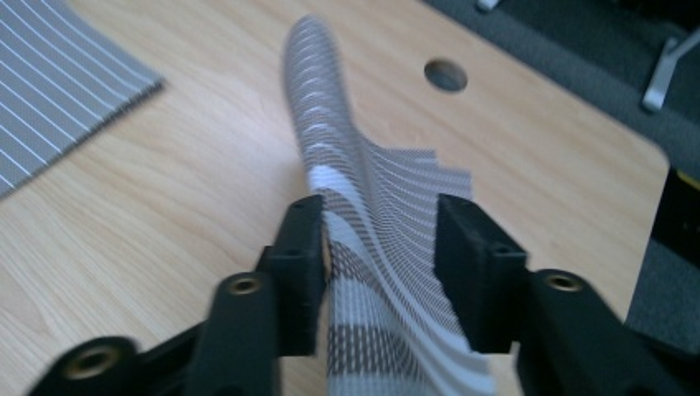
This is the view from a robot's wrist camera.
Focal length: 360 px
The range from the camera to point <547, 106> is 0.40 metres.
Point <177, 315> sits 0.25 metres from the camera.
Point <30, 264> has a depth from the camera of 0.25 metres.
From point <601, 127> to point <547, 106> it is 0.06 metres.
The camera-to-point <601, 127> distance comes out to 0.39 metres.
